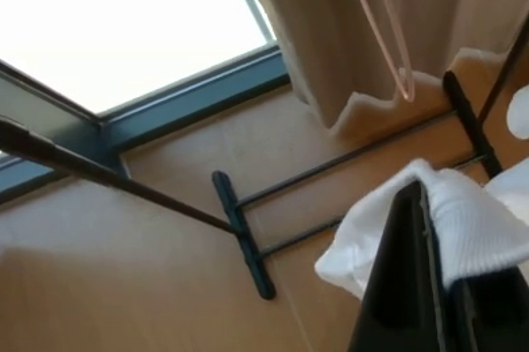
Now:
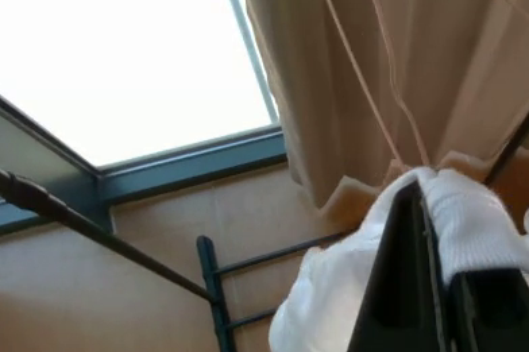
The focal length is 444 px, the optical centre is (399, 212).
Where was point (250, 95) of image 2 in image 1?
[237, 11]
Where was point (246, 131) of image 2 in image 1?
[242, 55]
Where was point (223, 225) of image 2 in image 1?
[235, 158]
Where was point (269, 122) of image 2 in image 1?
[264, 41]
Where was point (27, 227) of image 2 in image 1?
[44, 184]
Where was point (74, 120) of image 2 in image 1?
[60, 64]
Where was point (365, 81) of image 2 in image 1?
out of view
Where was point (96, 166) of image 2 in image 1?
[96, 113]
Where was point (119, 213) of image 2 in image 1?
[130, 159]
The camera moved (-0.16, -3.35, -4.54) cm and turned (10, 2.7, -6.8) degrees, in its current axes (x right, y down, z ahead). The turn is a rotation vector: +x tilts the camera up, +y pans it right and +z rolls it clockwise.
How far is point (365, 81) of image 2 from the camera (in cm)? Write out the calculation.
In image 1: out of view, so can't triangulate
Depth ≈ 88.2 cm
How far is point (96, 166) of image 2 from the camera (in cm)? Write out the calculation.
In image 1: (96, 113)
Lens distortion: small
Without the rotation = (96, 113) rotated by (-10, -2.7, 6.8) degrees = (84, 154)
Disparity in x = 84 - 96 = -12 px
Pixels from centre = 84 - 399 = -315 px
Depth = (focal length · move right - pixels from centre · move ahead) / disparity = (444 · (-0.16) - (-315) · (-4.54)) / (-12) = (-71.04 - 1430.1) / (-12) = -1501.14 / (-12) = 125.1 cm
